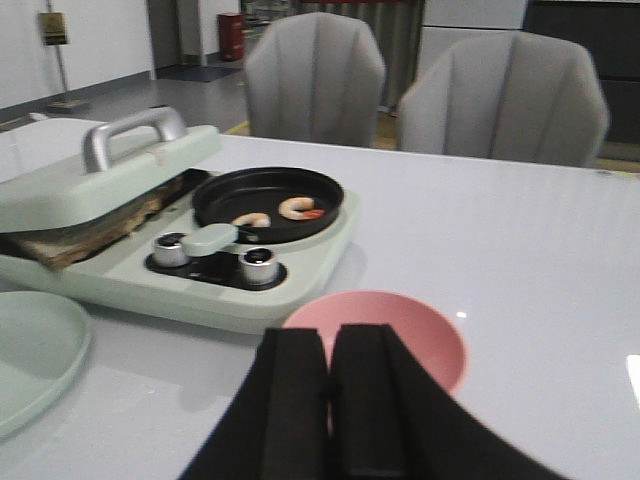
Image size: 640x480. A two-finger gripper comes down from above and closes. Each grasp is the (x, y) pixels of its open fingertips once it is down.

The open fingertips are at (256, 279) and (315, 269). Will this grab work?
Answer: No

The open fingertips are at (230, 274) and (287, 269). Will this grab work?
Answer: Yes

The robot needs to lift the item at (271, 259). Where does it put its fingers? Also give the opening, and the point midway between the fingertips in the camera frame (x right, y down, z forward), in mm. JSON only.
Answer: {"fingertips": [[227, 273], [290, 269]], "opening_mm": 53, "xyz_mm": [-50, 37, 421]}

